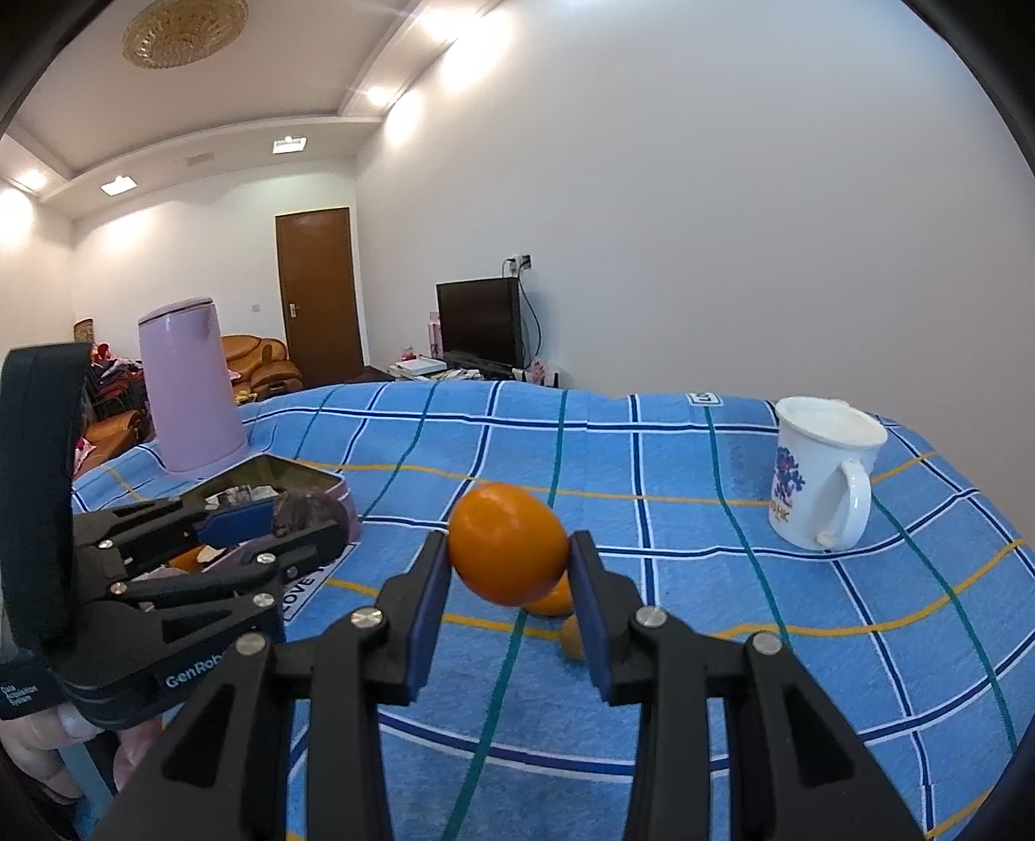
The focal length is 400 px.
(1) Suppose you list the objects from nearest to farthest relative to the camera. Is the smooth round orange @ (508, 544) listed earlier than the mug?
Solution: yes
(2) If I tell a helper to swap the mug with the smooth round orange @ (508, 544), in which direction would they carry the smooth round orange @ (508, 544) across the image, right or left?
Solution: right
(3) To list the smooth round orange @ (508, 544) ahead of the mug when naming things across the image from one edge to the other, which edge, left or right, do you begin at?
Solution: left
(4) If a flash went off at the camera, which object would its light reach last, the mug or the smooth round orange @ (508, 544)?
Solution: the mug
